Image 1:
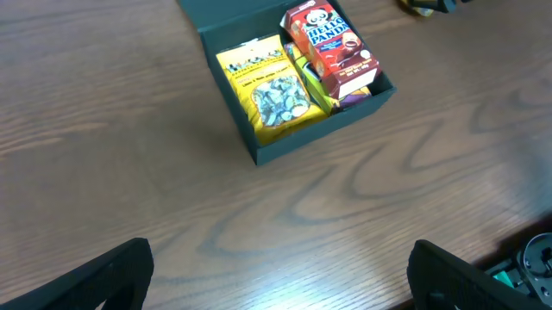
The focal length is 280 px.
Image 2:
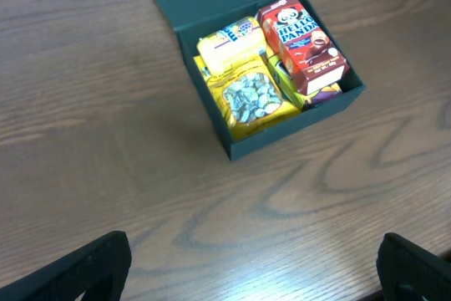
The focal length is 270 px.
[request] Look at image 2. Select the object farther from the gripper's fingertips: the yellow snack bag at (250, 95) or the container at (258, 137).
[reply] The yellow snack bag.
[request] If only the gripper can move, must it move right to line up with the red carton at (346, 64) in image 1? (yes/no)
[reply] Yes.
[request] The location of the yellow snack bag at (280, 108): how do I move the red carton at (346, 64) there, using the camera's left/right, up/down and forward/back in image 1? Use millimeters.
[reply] 81 mm to the left, 49 mm down and 44 mm forward.
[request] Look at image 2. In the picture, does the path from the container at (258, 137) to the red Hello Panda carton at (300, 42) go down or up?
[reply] Up.
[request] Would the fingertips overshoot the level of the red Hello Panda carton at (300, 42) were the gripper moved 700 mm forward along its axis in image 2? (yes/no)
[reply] Yes.
